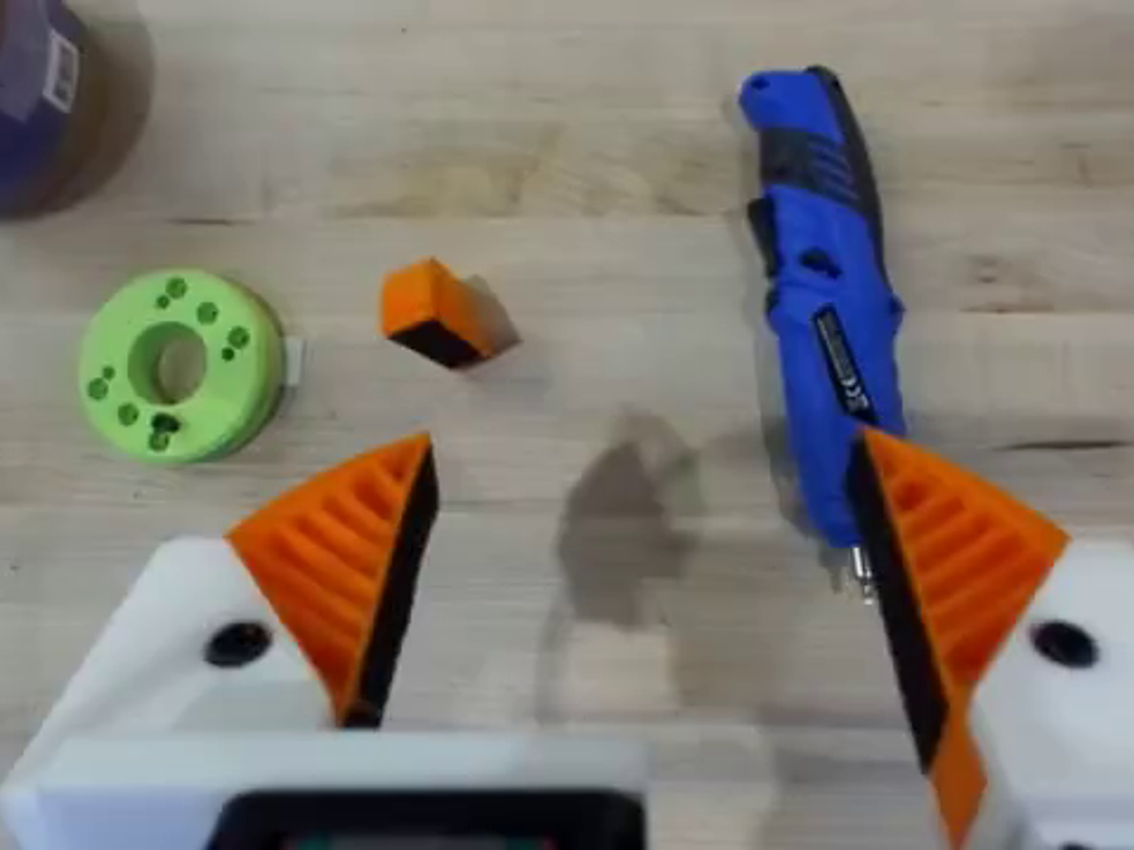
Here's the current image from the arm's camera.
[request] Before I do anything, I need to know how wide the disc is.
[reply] 9 cm
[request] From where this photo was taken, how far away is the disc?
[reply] 40 cm
